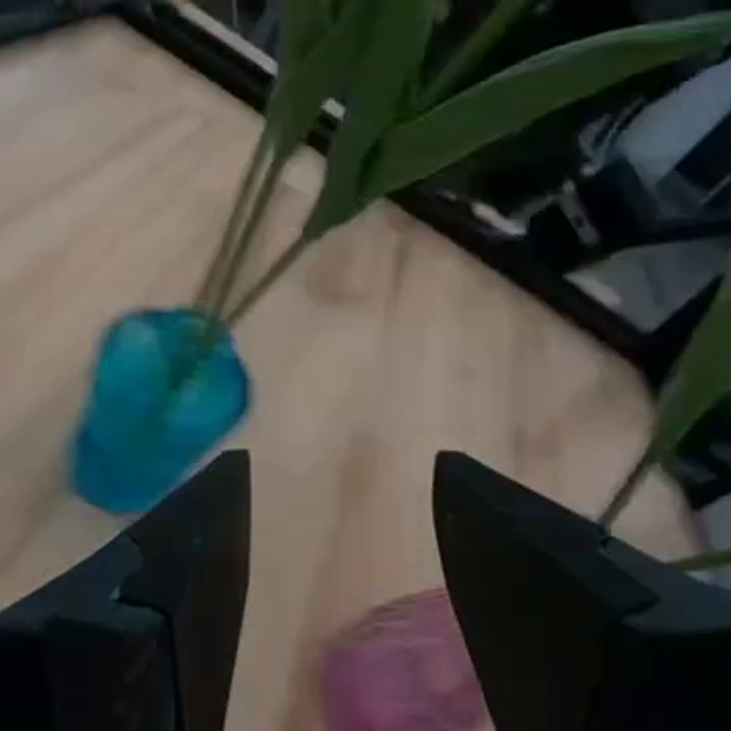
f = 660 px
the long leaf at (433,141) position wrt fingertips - Right by 26 millimeters, up by 54 millimeters and forward by 83 millimeters
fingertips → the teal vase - 183 millimeters
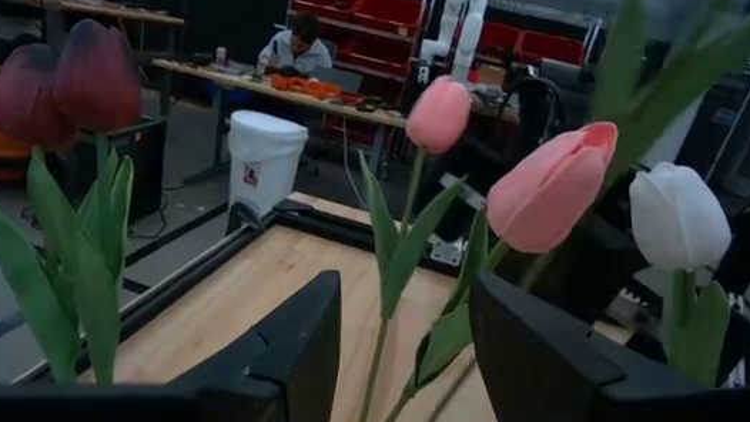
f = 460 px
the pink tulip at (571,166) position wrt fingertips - Right by 54 millimeters, up by 20 millimeters and forward by 46 millimeters
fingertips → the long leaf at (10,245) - 195 millimeters
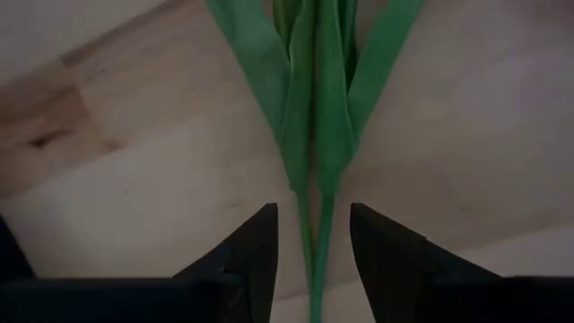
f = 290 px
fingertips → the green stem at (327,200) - 19 millimeters
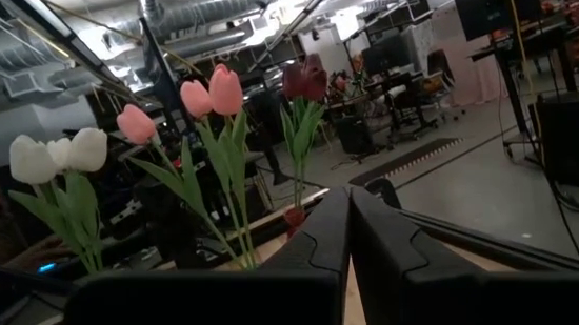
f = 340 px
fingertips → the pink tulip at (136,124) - 369 millimeters
